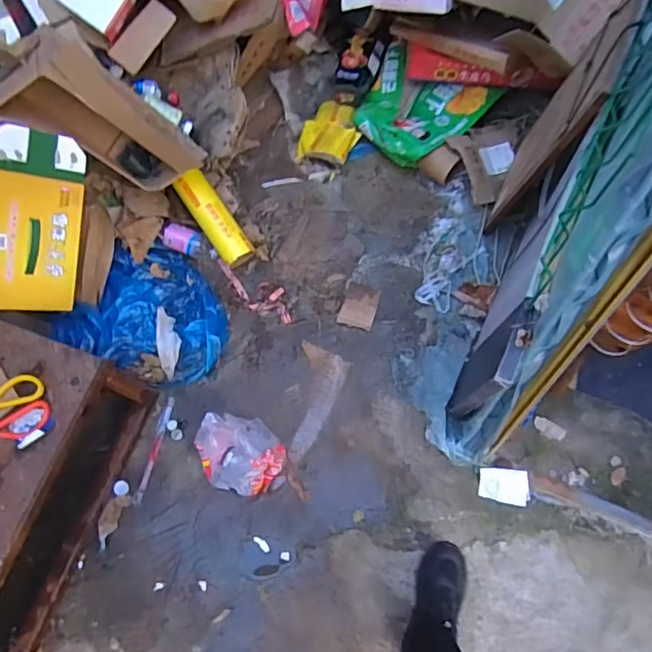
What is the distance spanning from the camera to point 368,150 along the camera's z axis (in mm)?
1566

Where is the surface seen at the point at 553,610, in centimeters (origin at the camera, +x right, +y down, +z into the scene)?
(49.3, 61.4, 116.9)

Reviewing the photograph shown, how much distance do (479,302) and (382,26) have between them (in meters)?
0.85

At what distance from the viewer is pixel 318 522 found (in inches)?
49.50

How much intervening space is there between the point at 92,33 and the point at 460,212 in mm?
1035

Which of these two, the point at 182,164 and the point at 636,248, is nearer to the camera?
the point at 636,248

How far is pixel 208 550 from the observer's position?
4.093ft

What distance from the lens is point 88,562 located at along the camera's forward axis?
4.100ft

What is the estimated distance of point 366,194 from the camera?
1.52 m

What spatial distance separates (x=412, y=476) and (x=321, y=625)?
38.5cm

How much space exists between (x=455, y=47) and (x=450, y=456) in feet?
3.46

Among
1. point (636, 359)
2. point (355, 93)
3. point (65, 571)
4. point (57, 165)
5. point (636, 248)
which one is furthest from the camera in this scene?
point (355, 93)

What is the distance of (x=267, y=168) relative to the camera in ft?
5.28

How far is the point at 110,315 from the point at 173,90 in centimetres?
65.3

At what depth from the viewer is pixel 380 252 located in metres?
1.49

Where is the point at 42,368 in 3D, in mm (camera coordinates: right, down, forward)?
(-564, 85, 1076)

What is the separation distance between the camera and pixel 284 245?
58.54 inches

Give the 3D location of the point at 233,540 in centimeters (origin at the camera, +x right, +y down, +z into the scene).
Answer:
(-21.5, 49.6, 125.2)

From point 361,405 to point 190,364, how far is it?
0.45 meters

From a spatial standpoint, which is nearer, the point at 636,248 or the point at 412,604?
the point at 636,248

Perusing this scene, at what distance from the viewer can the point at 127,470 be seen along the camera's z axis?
4.288 ft

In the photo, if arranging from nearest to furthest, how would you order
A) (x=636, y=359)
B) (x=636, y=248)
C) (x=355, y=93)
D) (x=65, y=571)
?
1. (x=636, y=248)
2. (x=65, y=571)
3. (x=636, y=359)
4. (x=355, y=93)

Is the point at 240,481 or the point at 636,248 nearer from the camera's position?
the point at 636,248
